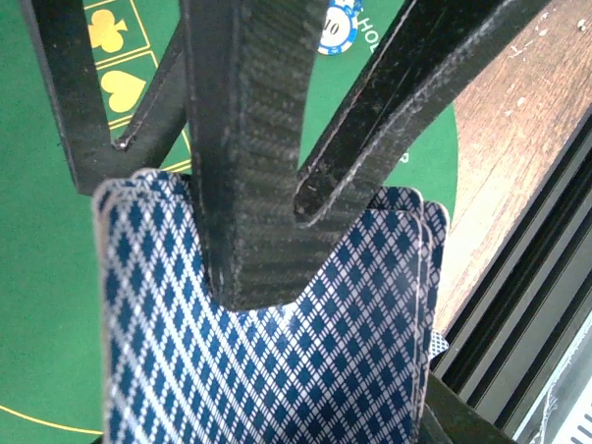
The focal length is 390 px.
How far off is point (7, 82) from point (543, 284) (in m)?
0.443

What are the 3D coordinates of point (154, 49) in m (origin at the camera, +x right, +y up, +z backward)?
(-0.106, 0.129, -0.286)

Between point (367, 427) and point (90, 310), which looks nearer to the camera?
point (367, 427)

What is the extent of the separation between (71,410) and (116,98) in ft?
0.741

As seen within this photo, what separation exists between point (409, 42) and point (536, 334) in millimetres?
337

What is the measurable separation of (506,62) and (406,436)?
34.9 centimetres

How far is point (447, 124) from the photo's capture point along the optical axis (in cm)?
31.0

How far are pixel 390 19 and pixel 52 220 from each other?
301mm

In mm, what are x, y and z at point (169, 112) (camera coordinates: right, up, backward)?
(-34, 29, -103)

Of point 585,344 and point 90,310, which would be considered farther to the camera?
point 585,344

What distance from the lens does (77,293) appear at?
27.4 cm

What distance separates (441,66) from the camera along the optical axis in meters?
0.053

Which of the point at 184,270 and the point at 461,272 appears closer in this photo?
the point at 184,270

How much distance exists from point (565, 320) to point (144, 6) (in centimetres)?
42.0

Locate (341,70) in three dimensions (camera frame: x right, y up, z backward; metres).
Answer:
(0.036, 0.119, -0.302)

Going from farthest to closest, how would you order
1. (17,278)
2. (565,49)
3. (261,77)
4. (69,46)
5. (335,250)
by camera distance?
(565,49) > (17,278) > (69,46) > (335,250) > (261,77)

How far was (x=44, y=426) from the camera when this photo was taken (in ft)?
0.881

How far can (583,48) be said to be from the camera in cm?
33.0

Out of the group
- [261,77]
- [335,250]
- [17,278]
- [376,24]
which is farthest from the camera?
[376,24]

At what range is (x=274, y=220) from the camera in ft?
0.163

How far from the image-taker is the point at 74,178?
93 mm

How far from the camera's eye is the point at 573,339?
31.6cm

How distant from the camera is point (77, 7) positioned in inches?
3.23
